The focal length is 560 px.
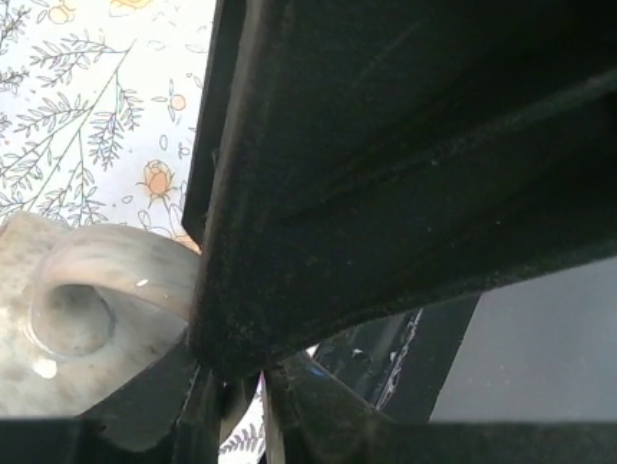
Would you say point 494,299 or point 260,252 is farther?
point 494,299

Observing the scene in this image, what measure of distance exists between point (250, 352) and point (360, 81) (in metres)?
0.049

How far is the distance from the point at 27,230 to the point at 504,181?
113 mm

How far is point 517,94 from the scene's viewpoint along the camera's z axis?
6.9 cm

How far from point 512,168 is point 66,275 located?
0.264ft

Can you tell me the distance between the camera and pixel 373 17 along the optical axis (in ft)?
0.218

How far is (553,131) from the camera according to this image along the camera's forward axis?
0.078 m

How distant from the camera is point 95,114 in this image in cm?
29.3

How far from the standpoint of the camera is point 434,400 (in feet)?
1.455

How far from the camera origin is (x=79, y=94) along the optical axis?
11.36 inches

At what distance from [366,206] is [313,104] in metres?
0.017

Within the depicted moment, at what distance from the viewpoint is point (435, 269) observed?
0.284 ft

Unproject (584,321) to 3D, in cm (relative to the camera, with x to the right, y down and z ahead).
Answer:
(26.9, 8.8, 57.6)

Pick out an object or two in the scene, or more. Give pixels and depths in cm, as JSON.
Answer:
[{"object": "handle", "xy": [81, 306], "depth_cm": 11.9}]

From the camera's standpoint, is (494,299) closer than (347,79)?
No

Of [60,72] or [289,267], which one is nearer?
[289,267]

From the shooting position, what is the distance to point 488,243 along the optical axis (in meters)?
0.084

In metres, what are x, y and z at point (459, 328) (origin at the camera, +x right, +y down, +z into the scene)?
(0.121, 0.077, 0.463)
